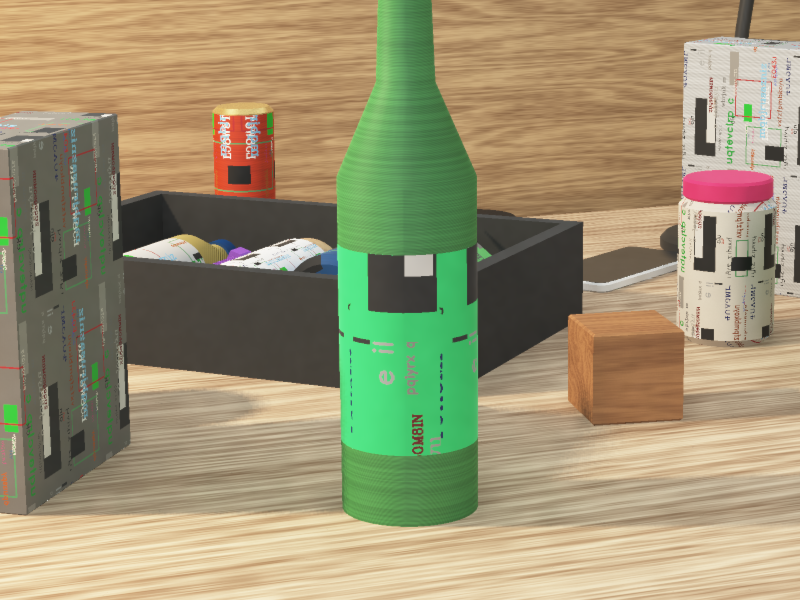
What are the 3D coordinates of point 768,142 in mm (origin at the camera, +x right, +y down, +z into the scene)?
(292, -125, 1690)

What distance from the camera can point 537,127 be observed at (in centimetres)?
208.0

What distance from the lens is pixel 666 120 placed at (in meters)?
2.126

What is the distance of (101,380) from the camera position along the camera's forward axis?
127.0 centimetres

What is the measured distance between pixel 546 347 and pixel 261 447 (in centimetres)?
31.2

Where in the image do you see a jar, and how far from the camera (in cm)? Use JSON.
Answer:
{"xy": [726, 258], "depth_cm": 152.3}

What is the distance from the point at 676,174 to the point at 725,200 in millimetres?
630

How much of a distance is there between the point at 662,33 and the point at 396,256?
1043 mm

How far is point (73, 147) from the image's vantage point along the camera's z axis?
1216 mm

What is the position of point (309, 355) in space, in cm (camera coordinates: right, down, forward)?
(-6.1, 3.8, 144.8)

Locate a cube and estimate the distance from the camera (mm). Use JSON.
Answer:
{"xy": [625, 367], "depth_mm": 1340}

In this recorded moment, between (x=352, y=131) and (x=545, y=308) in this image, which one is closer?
(x=545, y=308)

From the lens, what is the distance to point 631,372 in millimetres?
1342

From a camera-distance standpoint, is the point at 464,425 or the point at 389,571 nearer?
the point at 389,571

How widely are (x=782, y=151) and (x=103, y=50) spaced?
0.625 metres

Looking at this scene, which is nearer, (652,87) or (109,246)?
(109,246)

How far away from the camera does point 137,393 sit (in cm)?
143.6

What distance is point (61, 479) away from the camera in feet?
4.014

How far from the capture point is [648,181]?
213.3cm
